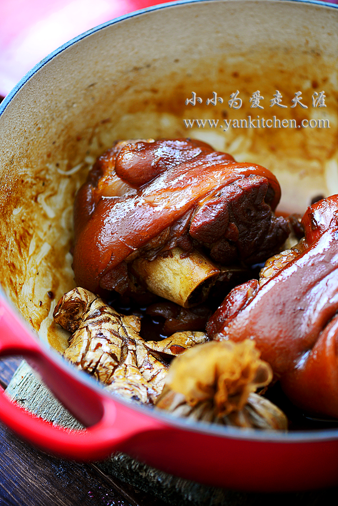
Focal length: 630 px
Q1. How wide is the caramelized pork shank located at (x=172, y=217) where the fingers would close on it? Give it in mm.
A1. Roughly 115 millimetres.

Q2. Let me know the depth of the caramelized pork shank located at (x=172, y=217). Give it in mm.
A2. Roughly 340 millimetres.

